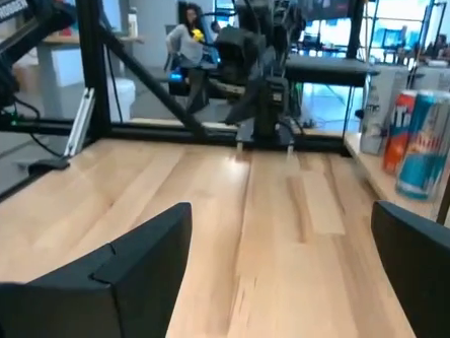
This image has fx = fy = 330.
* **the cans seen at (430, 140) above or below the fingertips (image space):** above
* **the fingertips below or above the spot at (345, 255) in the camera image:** above
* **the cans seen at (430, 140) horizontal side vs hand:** right
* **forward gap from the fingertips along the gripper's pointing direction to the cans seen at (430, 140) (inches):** 11
